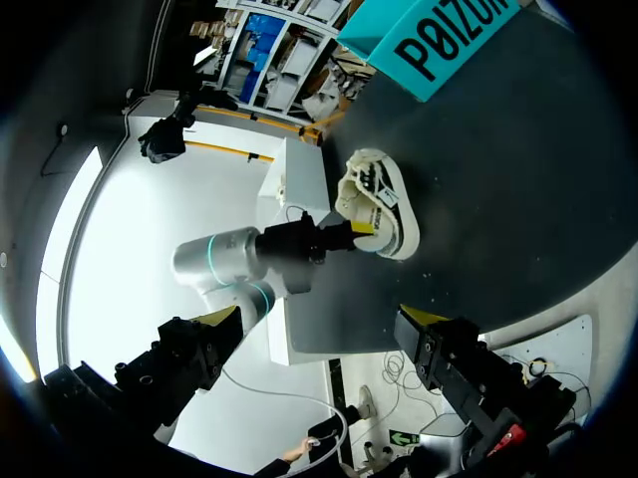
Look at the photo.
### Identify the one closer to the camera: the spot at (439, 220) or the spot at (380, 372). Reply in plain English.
the spot at (439, 220)

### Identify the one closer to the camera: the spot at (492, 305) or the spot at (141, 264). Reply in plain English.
the spot at (492, 305)

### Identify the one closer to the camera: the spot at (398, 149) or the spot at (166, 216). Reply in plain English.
the spot at (398, 149)

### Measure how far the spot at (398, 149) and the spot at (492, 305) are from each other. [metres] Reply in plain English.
It comes to 0.341 m.

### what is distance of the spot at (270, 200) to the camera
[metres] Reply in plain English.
I'd say 0.956 m.

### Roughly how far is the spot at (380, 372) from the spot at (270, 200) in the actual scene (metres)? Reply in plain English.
Just about 1.342 m.

